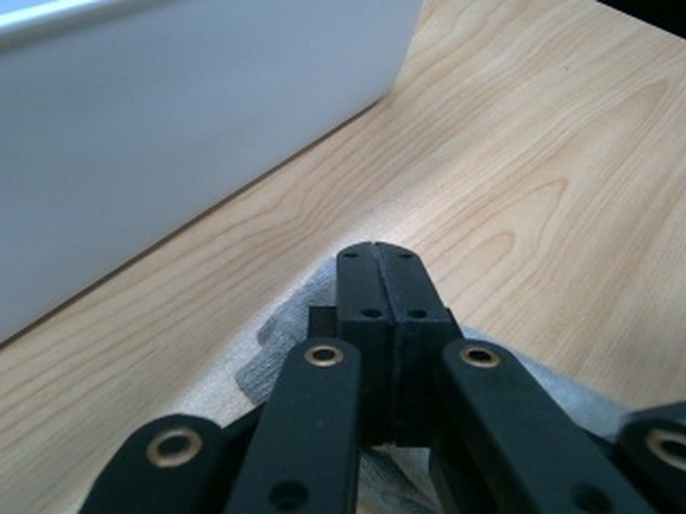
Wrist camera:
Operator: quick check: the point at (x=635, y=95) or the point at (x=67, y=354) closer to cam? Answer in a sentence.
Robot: Out of the point at (x=635, y=95) and the point at (x=67, y=354), closest to the camera is the point at (x=67, y=354).
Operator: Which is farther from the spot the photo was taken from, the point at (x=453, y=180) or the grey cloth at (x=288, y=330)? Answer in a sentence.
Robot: Measured from the camera, the farther of the point at (x=453, y=180) and the grey cloth at (x=288, y=330) is the point at (x=453, y=180).
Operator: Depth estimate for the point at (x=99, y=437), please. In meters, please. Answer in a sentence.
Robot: Along the camera's viewing axis, the point at (x=99, y=437) is 0.108 m out.
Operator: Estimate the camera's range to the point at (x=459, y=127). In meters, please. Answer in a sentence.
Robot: From the lens, the point at (x=459, y=127) is about 0.215 m away.
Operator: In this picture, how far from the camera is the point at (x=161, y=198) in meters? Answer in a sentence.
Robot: Measured from the camera, the point at (x=161, y=198) is 0.130 m away.
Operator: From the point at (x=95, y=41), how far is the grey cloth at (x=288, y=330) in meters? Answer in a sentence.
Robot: Going straight from the point at (x=95, y=41) to the grey cloth at (x=288, y=330) covers 0.076 m.
